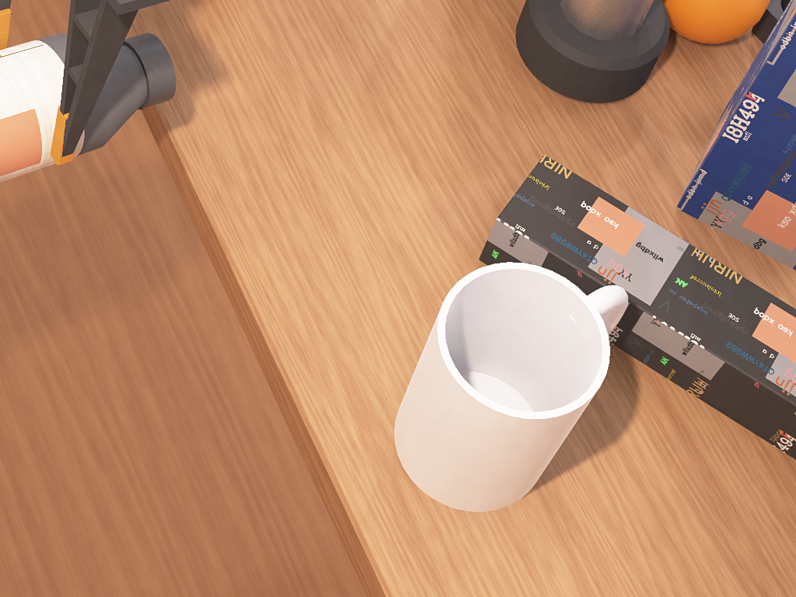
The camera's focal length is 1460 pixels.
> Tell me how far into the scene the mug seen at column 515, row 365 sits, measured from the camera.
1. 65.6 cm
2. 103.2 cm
1. 65.6 cm
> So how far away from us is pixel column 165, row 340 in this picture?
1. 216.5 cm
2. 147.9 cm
2. 147.9 cm
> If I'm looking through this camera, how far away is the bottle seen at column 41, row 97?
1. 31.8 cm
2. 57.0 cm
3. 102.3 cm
2. 57.0 cm
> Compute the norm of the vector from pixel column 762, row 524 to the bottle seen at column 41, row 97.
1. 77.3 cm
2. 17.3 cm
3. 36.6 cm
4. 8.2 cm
3. 36.6 cm
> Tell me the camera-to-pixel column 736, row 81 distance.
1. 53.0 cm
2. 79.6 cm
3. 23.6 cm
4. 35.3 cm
2. 79.6 cm
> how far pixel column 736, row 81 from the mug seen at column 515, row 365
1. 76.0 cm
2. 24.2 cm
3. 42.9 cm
2. 24.2 cm
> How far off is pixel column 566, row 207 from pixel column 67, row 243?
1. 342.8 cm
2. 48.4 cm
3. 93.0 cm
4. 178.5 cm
3. 93.0 cm
